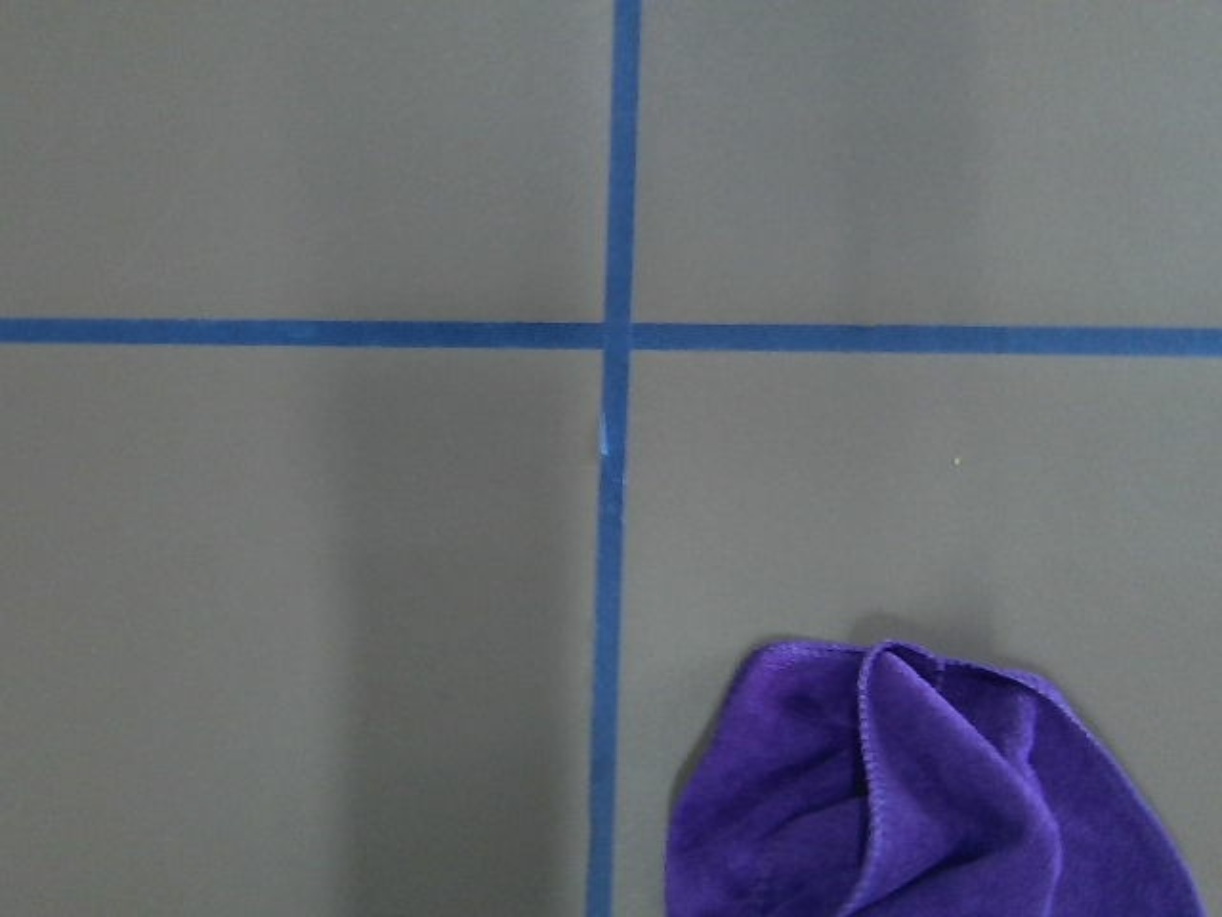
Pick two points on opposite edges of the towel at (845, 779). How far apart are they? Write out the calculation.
Real size ≈ 15.7 cm
Edge pixels: (690, 779), (1127, 779)
Size in pixels = 1127 - 690 = 437 px
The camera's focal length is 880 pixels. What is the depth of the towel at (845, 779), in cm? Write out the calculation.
Depth = focal length × real size / size in pixels = 880 × 15.7 / 437 = 31.6 cm
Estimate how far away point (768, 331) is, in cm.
32.4
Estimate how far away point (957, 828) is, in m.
0.291
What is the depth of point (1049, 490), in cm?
31.9
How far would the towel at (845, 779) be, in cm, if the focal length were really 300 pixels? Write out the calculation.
Depth = focal length × real size / size in pixels = 300 × 15.7 / 437 = 10.8 cm
